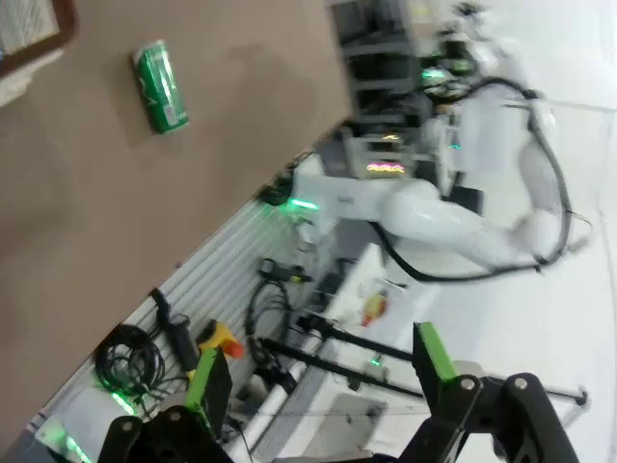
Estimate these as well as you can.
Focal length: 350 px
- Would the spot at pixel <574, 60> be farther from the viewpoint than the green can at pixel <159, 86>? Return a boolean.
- True
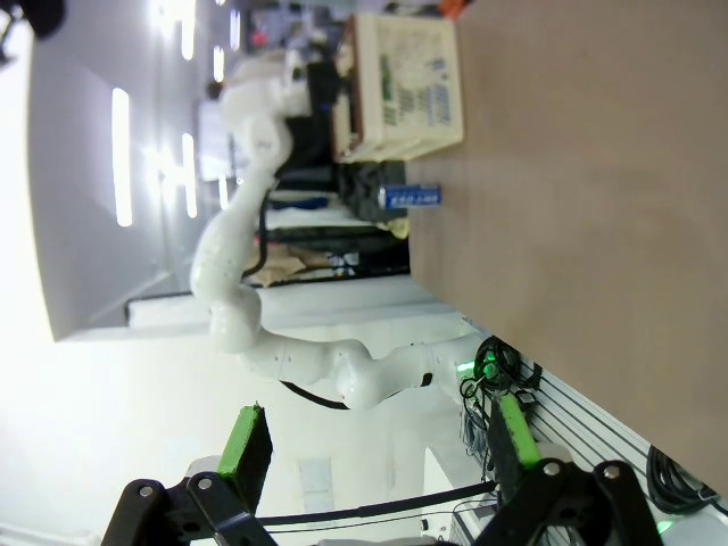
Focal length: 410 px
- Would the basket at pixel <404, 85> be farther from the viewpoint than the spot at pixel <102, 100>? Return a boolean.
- False
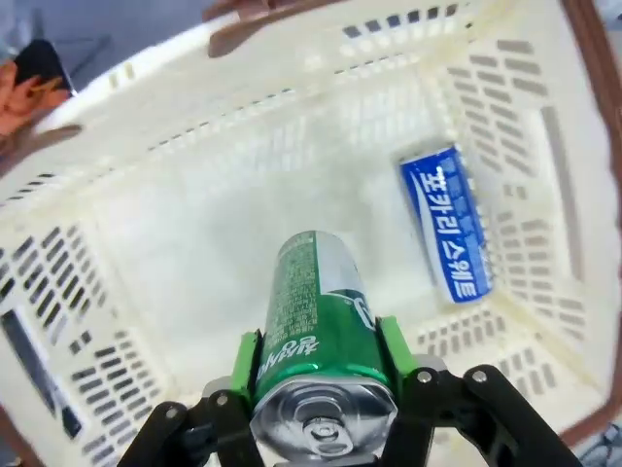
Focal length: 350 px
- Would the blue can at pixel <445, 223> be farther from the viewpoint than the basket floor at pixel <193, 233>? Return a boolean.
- False
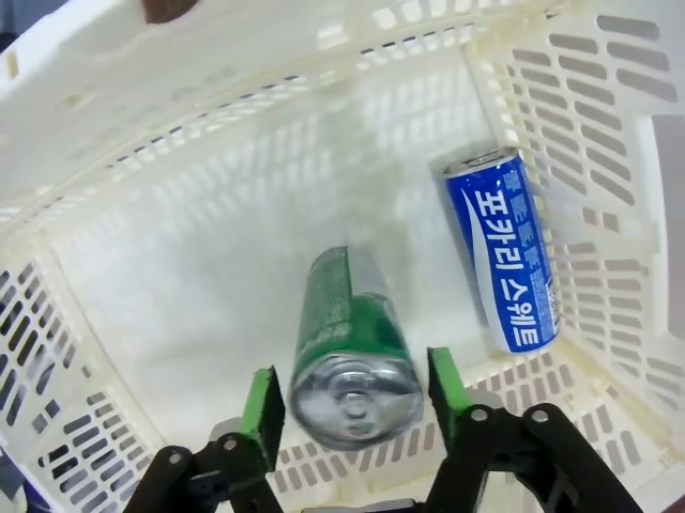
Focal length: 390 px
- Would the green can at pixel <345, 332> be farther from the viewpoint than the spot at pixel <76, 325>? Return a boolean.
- False
